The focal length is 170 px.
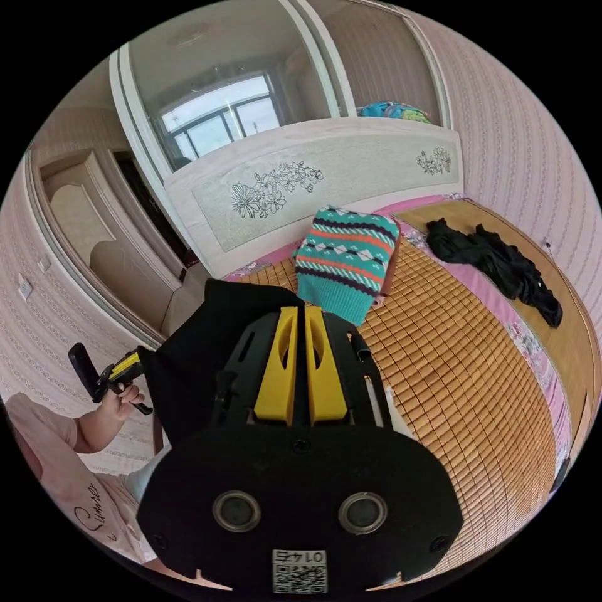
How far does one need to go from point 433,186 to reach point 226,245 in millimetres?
1300

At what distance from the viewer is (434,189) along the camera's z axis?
0.80 meters

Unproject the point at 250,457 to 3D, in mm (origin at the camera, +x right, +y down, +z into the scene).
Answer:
(-15, 45, 40)

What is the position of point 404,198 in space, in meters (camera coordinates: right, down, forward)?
(0.599, -0.633, 0.806)

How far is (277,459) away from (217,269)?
0.85 metres

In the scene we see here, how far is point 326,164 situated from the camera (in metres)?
0.61

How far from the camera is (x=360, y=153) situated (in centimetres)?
60.4

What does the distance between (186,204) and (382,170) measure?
0.92 metres

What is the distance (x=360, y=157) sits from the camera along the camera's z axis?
61.4 cm

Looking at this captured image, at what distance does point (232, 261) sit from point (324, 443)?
83.2 centimetres

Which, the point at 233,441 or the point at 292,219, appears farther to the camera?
the point at 292,219

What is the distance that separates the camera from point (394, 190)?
0.76m

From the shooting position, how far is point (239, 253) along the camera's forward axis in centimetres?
75.5

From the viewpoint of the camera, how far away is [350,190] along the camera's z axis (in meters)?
0.72

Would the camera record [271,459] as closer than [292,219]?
Yes

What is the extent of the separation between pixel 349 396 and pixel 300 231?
0.82 metres

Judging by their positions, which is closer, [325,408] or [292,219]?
[325,408]

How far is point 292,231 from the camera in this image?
30.45 inches

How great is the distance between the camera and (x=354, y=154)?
60.3 cm

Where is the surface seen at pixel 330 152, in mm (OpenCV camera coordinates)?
(124, -668, 578)
